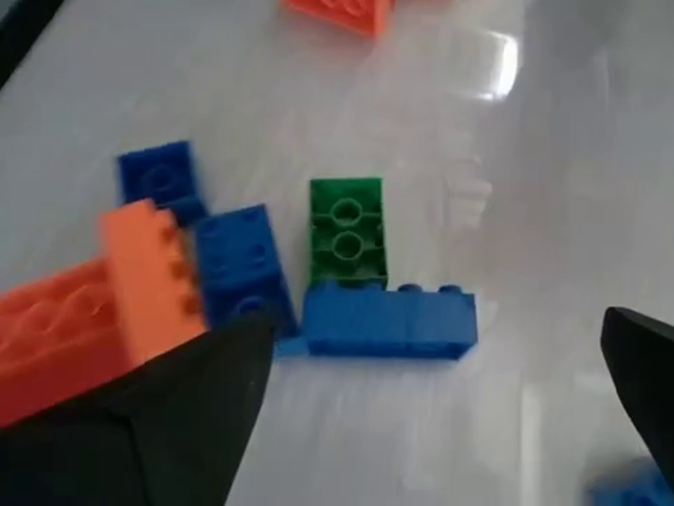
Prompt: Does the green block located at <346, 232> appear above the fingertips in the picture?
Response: Yes.

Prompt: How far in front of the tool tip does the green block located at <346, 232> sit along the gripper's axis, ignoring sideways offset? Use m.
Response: 0.09 meters ahead.

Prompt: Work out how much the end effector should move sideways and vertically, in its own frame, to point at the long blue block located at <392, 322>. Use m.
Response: Move 0.01 meters left and 0.03 meters down.

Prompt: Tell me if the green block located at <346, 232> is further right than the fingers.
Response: no

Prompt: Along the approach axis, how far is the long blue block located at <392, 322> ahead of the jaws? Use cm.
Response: 5 centimeters or so.

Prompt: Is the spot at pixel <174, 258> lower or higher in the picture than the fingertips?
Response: In the picture, the spot at pixel <174, 258> appears higher than the fingertips.

